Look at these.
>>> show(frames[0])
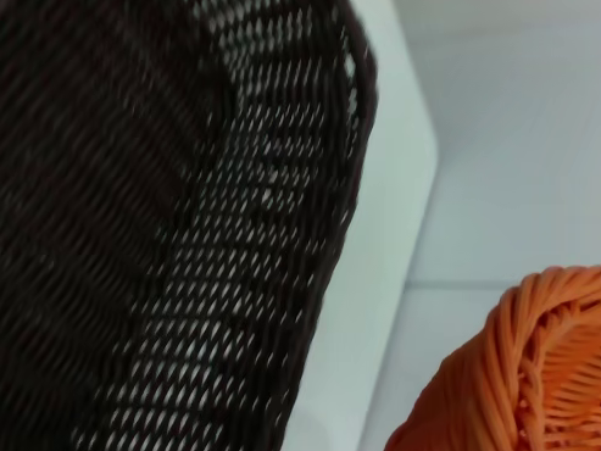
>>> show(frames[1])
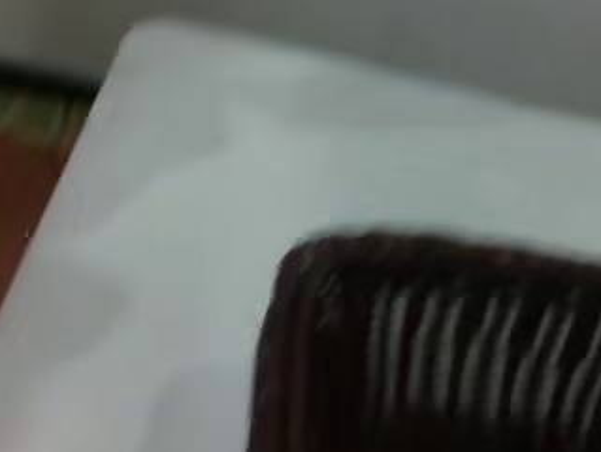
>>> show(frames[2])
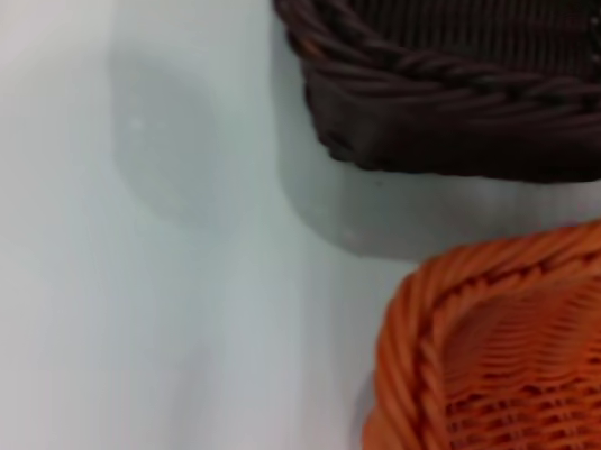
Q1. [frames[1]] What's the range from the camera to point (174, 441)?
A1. about 45.3cm

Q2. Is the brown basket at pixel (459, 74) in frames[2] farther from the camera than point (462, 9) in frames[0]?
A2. nope

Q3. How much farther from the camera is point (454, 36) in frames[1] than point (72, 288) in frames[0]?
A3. 130.9cm

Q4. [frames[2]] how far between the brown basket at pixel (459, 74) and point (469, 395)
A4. about 12.9cm

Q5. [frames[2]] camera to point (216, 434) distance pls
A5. about 22.5cm

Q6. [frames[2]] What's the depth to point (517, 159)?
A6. about 24.9cm

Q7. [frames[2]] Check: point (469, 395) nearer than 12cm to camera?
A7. nope

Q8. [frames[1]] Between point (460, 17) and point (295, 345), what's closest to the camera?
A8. point (295, 345)

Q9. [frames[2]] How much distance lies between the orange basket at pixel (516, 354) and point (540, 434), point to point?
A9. about 3.4cm

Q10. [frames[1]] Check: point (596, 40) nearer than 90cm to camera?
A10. nope

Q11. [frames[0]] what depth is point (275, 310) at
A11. about 33.2cm

